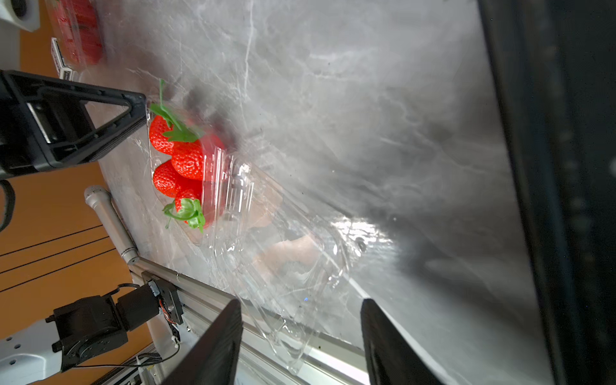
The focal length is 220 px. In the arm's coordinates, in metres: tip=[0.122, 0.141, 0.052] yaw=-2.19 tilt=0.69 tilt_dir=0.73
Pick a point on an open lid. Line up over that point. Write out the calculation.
Open lid: at (292, 267)
Spot straight below the gripper: (350, 261)
Error right in the image ≈ -0.044 m
Error up in the image ≈ -0.026 m
Image right, in the arm's axes = (cos(yaw), sin(yaw)) = (cos(-2.19), sin(-2.19)) = (-0.580, -0.814)
Image up, in the arm's axes = (-sin(yaw), cos(yaw)) = (0.814, -0.580)
Move = error right * image right + error up * image up = -0.044 * (-0.580, -0.814) + (-0.026) * (0.814, -0.580) = (0.004, 0.051) m
Target = tip + move = (0.122, 0.141) + (0.004, 0.051) = (0.126, 0.192) m
Length of the move = sqrt(0.004^2 + 0.051^2) = 0.051 m
Lined up before moving (within 0.02 m)? 0.051 >= 0.02, so no
